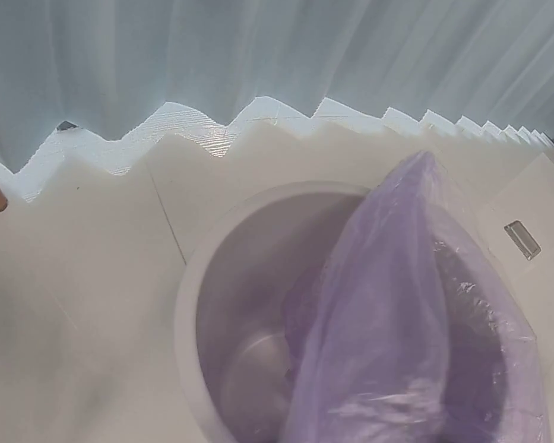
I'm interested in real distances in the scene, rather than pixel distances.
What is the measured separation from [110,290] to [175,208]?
0.165 m

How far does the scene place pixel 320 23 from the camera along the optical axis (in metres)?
0.590

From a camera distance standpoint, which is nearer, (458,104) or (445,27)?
(445,27)

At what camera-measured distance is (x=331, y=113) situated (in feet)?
2.665

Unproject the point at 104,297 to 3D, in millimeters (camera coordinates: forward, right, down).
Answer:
(382, -230, 90)

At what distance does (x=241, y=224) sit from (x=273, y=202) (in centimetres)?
3.6

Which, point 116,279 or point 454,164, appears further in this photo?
point 454,164

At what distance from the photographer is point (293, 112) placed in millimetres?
776

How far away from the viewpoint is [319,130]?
75.5 centimetres

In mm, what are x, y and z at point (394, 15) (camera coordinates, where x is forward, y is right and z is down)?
(589, 227, -461)

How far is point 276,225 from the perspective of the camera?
28.3cm

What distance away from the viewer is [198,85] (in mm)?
582

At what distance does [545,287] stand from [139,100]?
0.994 meters

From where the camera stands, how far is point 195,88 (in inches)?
23.15

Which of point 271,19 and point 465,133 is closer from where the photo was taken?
point 271,19

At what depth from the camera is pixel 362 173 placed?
69.6 centimetres

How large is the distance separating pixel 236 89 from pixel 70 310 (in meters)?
0.446

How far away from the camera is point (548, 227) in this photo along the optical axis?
0.780 metres

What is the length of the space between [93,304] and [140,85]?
0.352 m

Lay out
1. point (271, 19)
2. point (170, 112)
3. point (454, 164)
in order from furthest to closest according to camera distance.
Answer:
point (454, 164) > point (170, 112) > point (271, 19)

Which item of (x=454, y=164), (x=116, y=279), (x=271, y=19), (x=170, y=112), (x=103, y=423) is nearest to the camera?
(x=103, y=423)

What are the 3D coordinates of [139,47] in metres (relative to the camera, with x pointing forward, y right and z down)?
(0.452, -0.220, -0.271)

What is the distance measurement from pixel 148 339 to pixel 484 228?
2.513 feet
